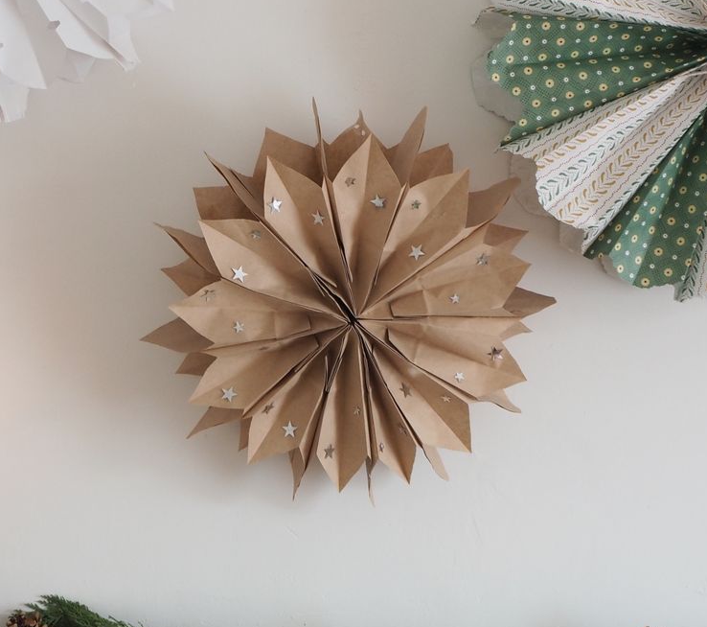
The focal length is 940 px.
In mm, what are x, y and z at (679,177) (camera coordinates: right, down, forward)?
(319, -133, 915)

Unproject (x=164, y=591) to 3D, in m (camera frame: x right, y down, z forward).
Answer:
(-0.20, 0.29, 0.99)

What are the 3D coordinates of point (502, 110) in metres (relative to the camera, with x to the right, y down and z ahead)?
(0.15, -0.21, 0.95)

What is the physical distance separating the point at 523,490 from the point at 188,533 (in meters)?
0.35

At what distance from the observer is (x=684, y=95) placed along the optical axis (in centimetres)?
90

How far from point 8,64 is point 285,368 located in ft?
1.24

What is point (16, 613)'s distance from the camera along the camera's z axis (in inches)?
38.3

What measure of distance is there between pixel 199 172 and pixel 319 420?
28 cm

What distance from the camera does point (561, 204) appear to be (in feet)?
2.88

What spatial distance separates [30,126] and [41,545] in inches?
17.0

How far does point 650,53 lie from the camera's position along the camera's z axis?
2.93 feet

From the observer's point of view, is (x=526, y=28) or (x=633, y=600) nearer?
(x=526, y=28)

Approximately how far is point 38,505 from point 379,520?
0.35 meters

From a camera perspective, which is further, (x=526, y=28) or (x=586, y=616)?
(x=586, y=616)

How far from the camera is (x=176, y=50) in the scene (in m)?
0.95

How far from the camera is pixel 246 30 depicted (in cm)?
95

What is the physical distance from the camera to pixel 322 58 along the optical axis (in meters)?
0.95

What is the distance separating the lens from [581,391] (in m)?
1.00

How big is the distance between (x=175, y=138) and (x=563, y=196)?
394mm

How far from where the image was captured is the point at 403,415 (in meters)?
0.89
